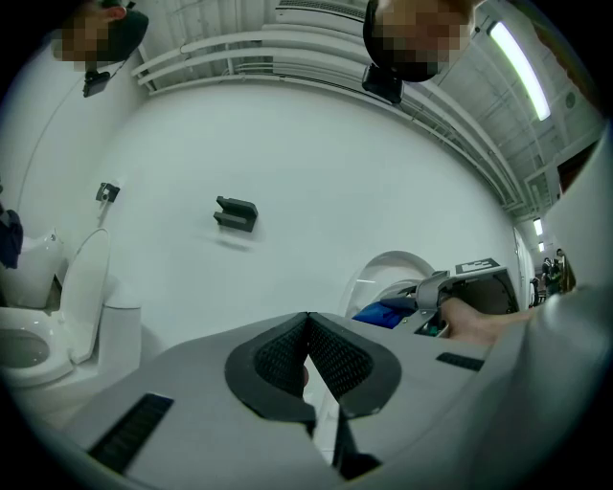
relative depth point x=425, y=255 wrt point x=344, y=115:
-27.2 cm
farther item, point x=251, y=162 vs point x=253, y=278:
Point x=251, y=162
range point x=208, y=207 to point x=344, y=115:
132.1 cm
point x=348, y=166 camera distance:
82.7 cm
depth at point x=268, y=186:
71.4 cm
